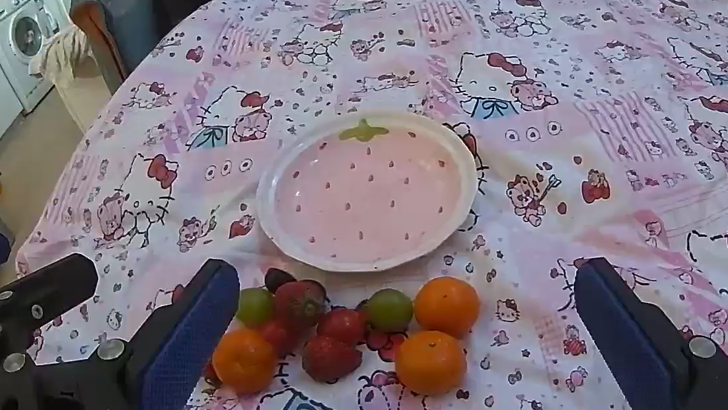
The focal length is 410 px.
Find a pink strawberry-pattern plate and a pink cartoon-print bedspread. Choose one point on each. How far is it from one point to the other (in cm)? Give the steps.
Pink strawberry-pattern plate: at (370, 191), depth ~ 38.5 cm
Pink cartoon-print bedspread: at (634, 122), depth ~ 37.5 cm
Difference in the image plane ~ 27.9 cm
Depth difference = 38.5 - 37.5 = 1.0 cm
Total distance = sqrt(difference in the image plane**2 + depth difference**2) = sqrt(27.9**2 + 1.0**2) = 27.9 cm
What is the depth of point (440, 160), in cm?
39.6
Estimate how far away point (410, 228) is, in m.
0.348
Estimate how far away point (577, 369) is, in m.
0.214
